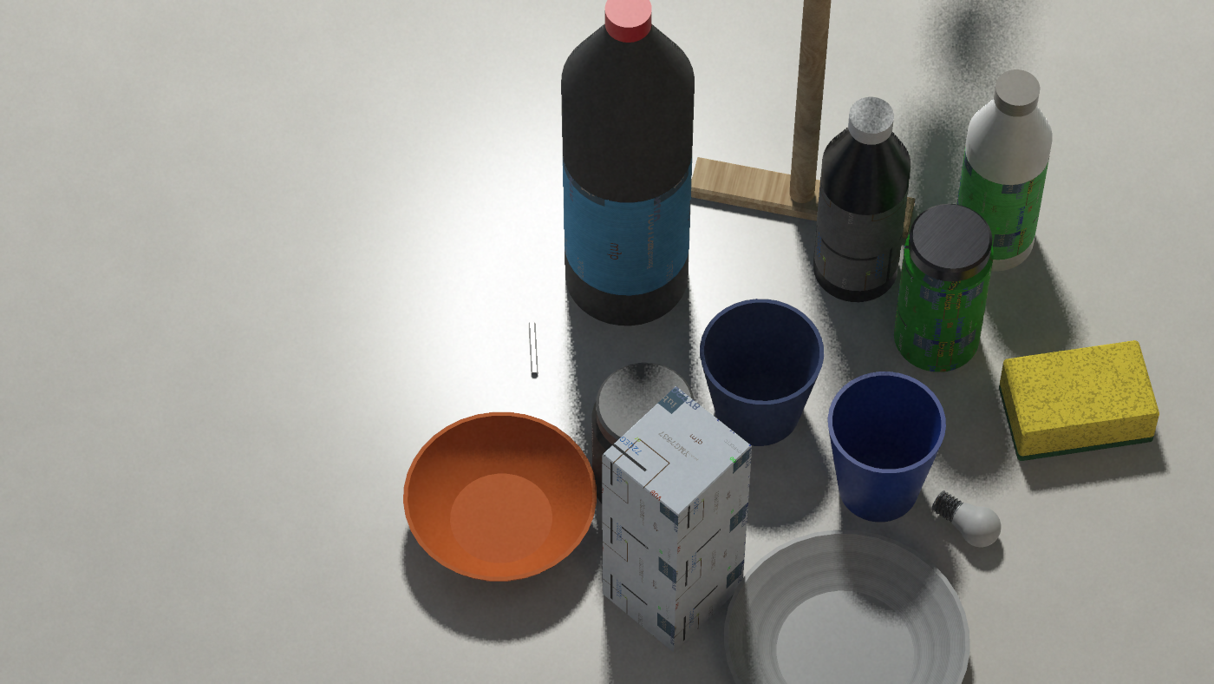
A gripper closing on the jar @ (943, 287) needs an opening of about 0.06 meters.
From where the picture was taken, the bowl @ (499, 496) is about 2.46 meters away.
The depth of the jar @ (943, 287) is 2.42 meters.
In reality, the bottle @ (1008, 166) is 0.06 meters wide.
